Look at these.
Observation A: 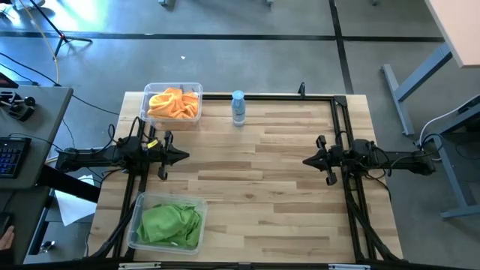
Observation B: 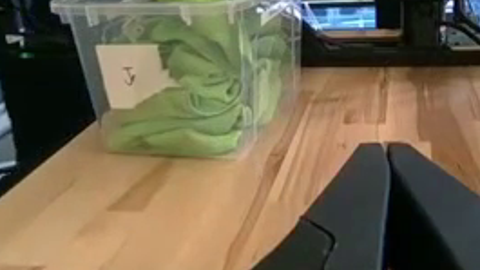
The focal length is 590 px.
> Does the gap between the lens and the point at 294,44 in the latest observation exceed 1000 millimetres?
No
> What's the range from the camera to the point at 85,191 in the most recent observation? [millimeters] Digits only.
533
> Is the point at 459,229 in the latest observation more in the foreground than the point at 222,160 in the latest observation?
Yes
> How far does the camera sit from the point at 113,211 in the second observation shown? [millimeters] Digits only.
495
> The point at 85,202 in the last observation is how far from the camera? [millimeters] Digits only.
513
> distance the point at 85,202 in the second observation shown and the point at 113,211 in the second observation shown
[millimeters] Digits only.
31
